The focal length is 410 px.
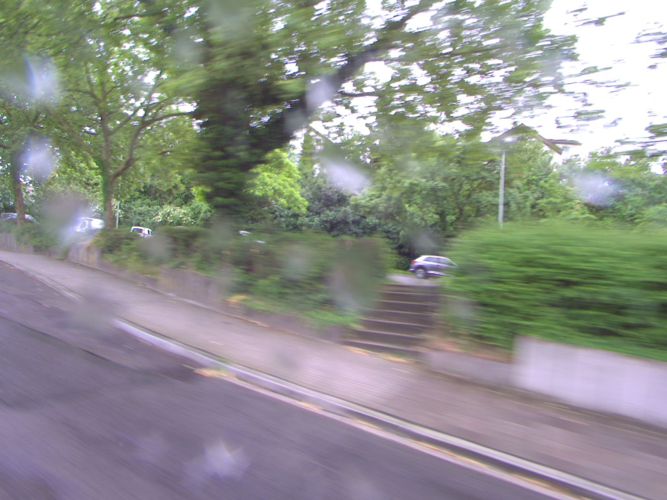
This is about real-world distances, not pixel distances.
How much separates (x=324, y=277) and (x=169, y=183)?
1688 cm

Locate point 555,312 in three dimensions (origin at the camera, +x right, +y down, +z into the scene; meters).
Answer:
(3.05, 0.83, 5.81)

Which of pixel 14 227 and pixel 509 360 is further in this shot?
pixel 14 227

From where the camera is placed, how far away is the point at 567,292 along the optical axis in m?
5.66

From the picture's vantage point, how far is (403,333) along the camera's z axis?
23.3ft

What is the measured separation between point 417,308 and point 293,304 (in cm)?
234

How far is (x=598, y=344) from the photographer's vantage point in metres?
5.45

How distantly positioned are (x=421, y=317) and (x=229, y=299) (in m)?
3.96

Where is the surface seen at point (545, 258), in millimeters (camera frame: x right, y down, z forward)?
(2935, 118, 5866)

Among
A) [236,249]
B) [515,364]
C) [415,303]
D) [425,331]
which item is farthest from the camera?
[236,249]

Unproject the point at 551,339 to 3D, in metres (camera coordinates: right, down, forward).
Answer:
(2.88, 1.15, 5.57)

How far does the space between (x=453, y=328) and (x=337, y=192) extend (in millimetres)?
43527

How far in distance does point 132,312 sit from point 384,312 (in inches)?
189

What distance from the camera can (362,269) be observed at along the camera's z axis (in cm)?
899

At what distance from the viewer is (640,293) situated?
5.18m

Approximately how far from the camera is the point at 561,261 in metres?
5.69

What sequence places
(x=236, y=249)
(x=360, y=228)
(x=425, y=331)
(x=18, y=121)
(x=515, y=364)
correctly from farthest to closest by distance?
1. (x=360, y=228)
2. (x=18, y=121)
3. (x=236, y=249)
4. (x=425, y=331)
5. (x=515, y=364)

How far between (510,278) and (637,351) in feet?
5.41

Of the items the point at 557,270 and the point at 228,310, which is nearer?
the point at 557,270

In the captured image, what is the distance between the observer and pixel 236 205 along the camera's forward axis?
33.5ft

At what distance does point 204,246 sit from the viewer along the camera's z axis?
9.94 m

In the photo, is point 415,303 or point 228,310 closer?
point 415,303

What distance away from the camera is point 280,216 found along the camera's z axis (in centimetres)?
4725
